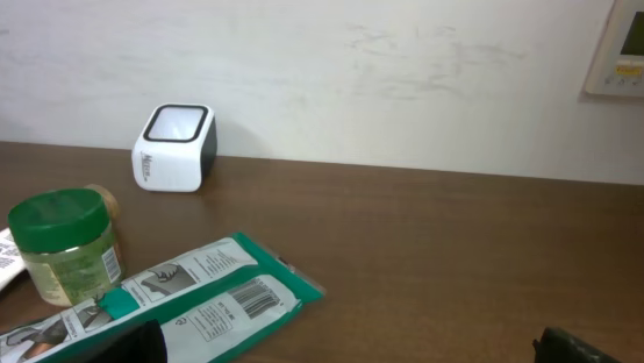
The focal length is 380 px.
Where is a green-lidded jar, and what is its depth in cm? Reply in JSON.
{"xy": [58, 221], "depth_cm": 28.6}
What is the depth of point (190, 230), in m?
0.437
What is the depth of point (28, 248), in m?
0.285
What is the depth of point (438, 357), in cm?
29.9
